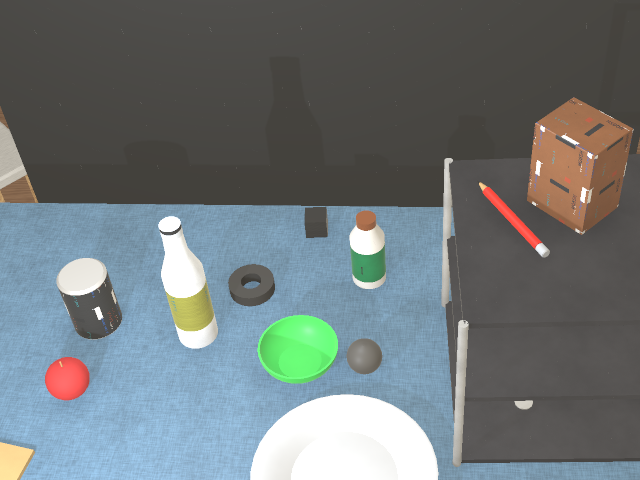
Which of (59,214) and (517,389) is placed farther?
(59,214)

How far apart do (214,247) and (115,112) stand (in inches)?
13.80

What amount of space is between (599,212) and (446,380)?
35.2 cm

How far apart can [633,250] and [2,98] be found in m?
1.158

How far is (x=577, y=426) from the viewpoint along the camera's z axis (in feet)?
4.151

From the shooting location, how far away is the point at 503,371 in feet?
3.829

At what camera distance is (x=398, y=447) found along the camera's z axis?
126.4 cm

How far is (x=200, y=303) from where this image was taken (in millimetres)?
1358

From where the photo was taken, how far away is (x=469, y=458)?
4.081ft

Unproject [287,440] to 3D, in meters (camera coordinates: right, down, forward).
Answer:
(-0.044, 0.270, 1.281)

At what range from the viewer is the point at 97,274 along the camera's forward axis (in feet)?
4.557

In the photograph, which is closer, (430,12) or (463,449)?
(463,449)

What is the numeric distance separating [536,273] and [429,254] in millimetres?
434

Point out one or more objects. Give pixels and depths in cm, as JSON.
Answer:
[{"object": "bottle", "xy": [186, 288], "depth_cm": 132.5}]

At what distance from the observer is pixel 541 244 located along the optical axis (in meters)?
1.105

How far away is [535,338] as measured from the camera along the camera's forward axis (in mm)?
1199

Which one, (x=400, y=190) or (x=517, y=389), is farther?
(x=400, y=190)

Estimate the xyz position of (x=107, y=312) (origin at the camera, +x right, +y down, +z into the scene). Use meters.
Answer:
(-0.317, 0.108, 1.417)
